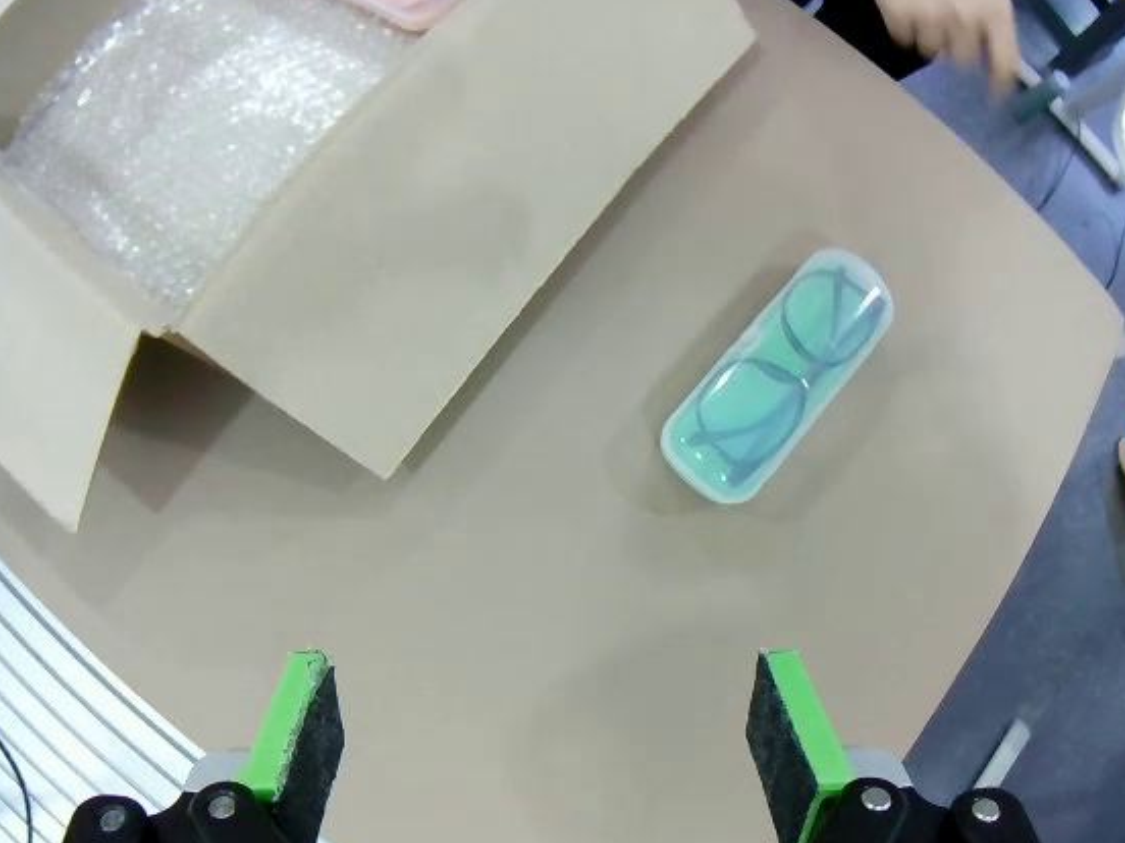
I'm about to grab the mint green case. How wide is it?
Answer:
Looks like 2.3 inches.
Which is the more distant of the cardboard box and the mint green case?
Answer:
The mint green case is further away.
Measure the straight-line distance from the mint green case located at x=753, y=408 to the cardboard box located at x=355, y=306.
Answer:
Estimated: 8.0 inches.
